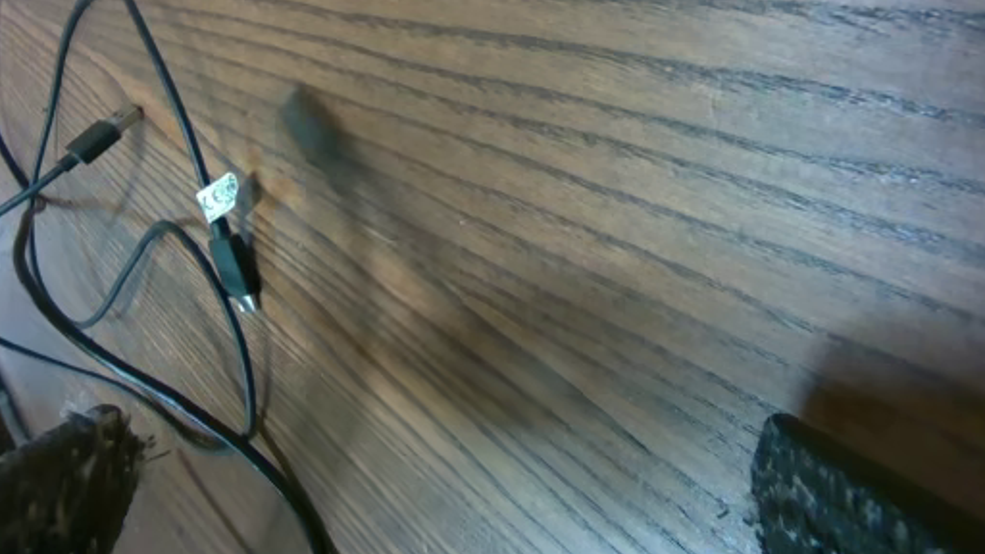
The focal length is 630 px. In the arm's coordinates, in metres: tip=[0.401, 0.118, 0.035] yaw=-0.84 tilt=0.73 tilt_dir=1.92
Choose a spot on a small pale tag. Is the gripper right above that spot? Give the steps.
Small pale tag: at (218, 197)
Where the gripper would land: (592, 356)
Offset right in the image ≈ -0.131 m
Offset up in the image ≈ 0.022 m
Image right, in the arm's axes = (cos(yaw), sin(yaw)) = (cos(-0.84), sin(-0.84)) = (0.667, -0.745)
Image up, in the arm's axes = (-sin(yaw), cos(yaw)) = (0.745, 0.667)
Move = offset right × image right + offset up × image up = -0.131 × (0.667, -0.745) + 0.022 × (0.745, 0.667) = (-0.071, 0.112) m
New position = tip + move = (0.401, 0.118) + (-0.071, 0.112) = (0.330, 0.230) m
Length of the move = √((-0.071)² + 0.112²) = 0.133 m
Lined up (within 0.02 m)? 0.133 ≥ 0.02, so no
